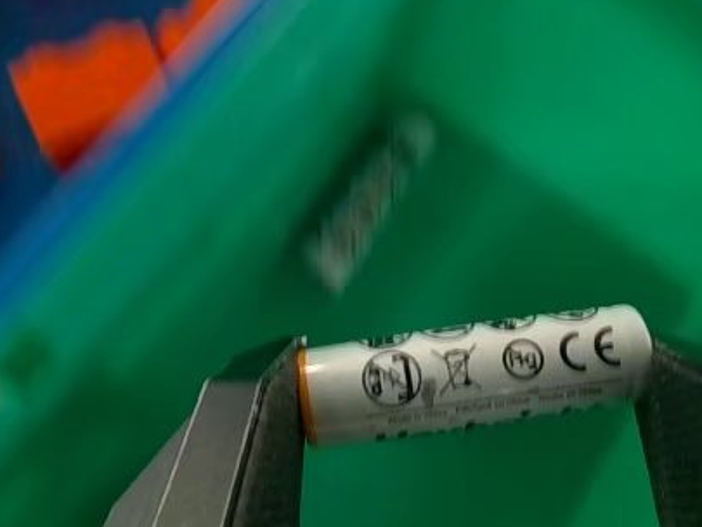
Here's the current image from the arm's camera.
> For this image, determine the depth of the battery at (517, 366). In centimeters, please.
9.2cm
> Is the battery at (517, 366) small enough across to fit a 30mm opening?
yes
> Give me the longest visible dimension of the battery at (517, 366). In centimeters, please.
4.8cm
